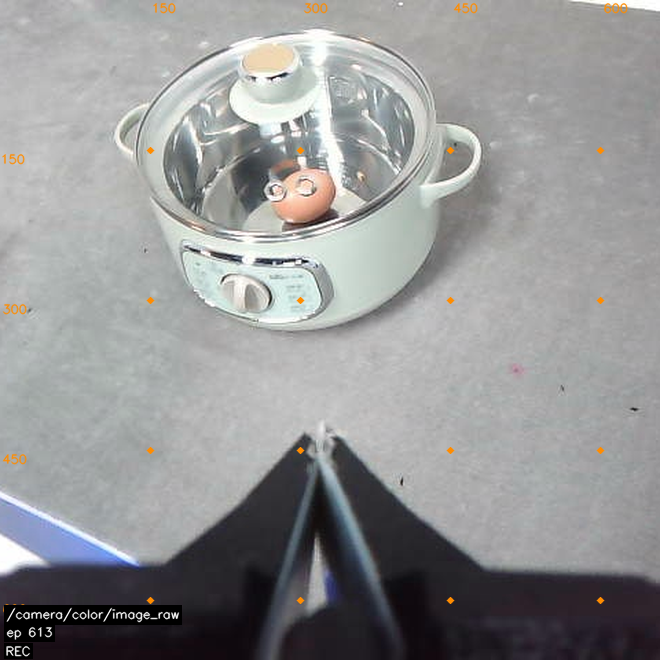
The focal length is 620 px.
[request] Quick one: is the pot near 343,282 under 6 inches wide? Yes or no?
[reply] No.
